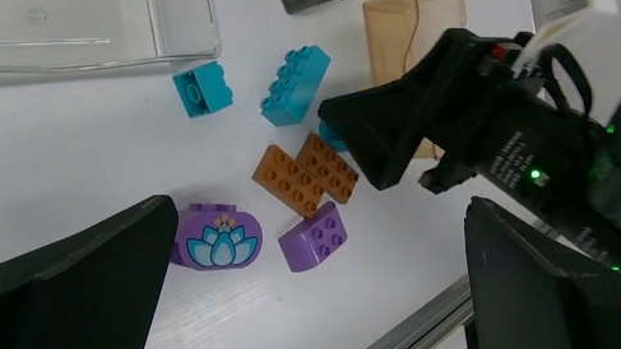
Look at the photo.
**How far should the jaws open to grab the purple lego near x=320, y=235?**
Somewhere near 3.4 centimeters.

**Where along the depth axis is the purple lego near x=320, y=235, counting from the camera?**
Somewhere near 40.4 centimeters.

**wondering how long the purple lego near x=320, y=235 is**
5.6 centimeters end to end.

